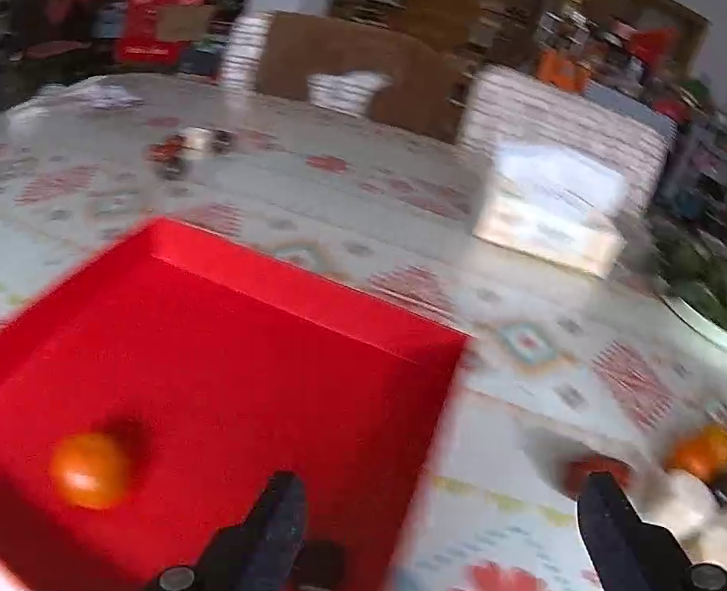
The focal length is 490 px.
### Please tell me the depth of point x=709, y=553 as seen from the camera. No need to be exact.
18cm

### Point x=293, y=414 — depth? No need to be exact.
25cm

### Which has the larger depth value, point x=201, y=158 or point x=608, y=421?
Point x=201, y=158

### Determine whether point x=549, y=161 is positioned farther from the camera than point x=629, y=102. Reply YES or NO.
NO

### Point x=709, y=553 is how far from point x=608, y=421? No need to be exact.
12cm

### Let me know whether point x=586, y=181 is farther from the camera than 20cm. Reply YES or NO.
YES

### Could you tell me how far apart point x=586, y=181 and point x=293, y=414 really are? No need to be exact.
36cm

